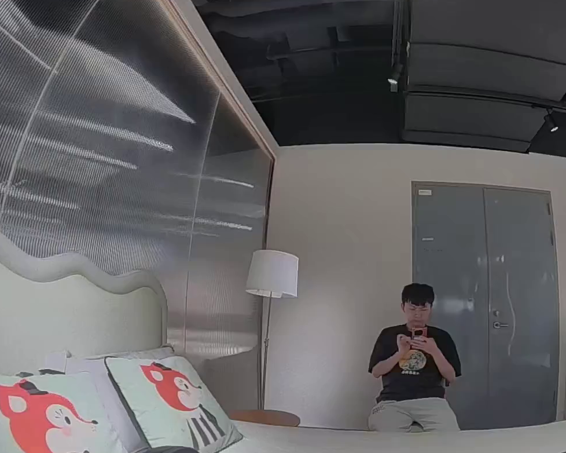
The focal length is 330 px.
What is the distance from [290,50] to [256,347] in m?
3.05

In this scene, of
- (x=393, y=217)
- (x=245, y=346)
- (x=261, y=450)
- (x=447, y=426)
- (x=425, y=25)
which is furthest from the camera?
(x=393, y=217)

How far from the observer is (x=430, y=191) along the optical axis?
2.93m

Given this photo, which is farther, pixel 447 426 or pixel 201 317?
pixel 201 317

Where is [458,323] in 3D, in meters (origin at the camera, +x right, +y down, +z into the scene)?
(1.508, 0.823, 2.483)

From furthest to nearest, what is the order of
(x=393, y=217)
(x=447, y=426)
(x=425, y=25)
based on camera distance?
(x=393, y=217)
(x=425, y=25)
(x=447, y=426)

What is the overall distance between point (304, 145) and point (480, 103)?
180.0 cm

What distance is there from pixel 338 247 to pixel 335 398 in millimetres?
1370

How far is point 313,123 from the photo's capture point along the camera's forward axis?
3.58 m

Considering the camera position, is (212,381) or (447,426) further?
(212,381)

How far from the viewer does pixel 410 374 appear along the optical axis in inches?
60.78

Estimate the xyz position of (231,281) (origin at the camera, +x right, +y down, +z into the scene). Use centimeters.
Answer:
(-39.8, 40.0, 250.7)

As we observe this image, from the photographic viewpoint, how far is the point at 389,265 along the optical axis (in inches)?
110.61

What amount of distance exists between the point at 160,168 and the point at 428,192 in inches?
92.35

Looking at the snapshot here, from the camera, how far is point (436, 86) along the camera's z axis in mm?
2317

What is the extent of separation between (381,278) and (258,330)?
119.2 cm

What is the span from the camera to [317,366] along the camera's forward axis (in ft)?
8.86

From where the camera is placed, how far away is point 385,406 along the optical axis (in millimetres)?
1398

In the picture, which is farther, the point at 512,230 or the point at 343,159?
the point at 343,159

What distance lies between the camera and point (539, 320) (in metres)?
2.24

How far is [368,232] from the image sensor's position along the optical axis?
9.741ft

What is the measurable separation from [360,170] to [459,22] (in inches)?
68.82

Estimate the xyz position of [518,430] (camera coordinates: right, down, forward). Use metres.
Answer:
(0.899, 0.791, 0.876)
